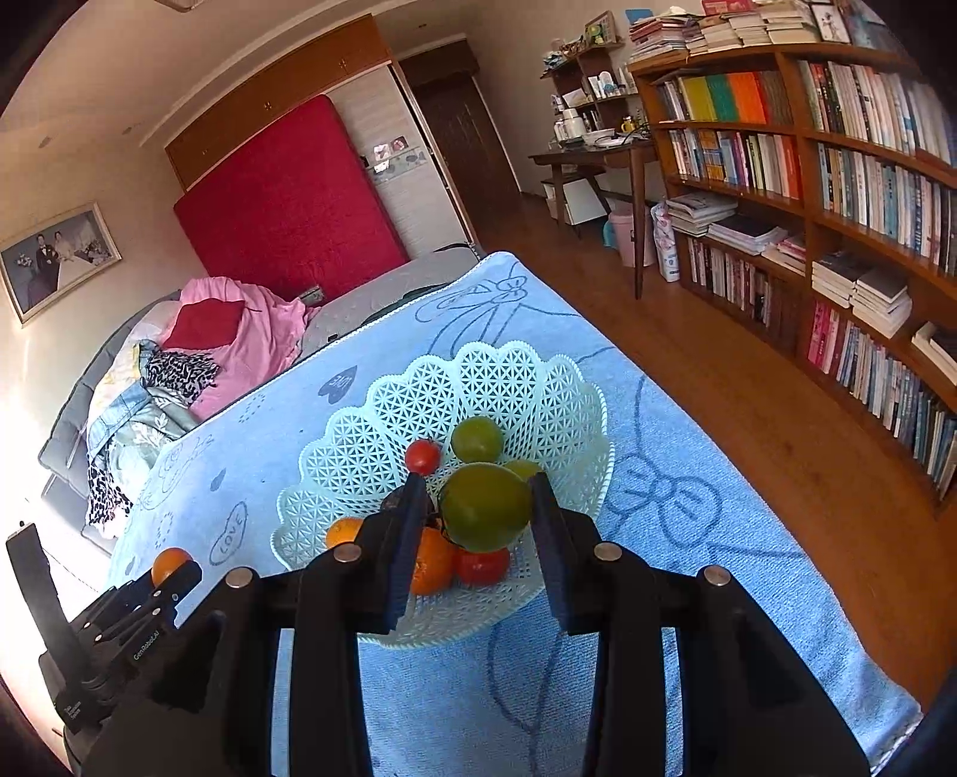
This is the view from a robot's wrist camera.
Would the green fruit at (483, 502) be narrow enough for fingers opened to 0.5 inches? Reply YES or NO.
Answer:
NO.
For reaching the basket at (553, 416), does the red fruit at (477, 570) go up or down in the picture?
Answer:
Up.
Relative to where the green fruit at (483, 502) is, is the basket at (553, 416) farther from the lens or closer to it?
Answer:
Farther.
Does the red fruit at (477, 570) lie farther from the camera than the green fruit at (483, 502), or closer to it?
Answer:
Farther.
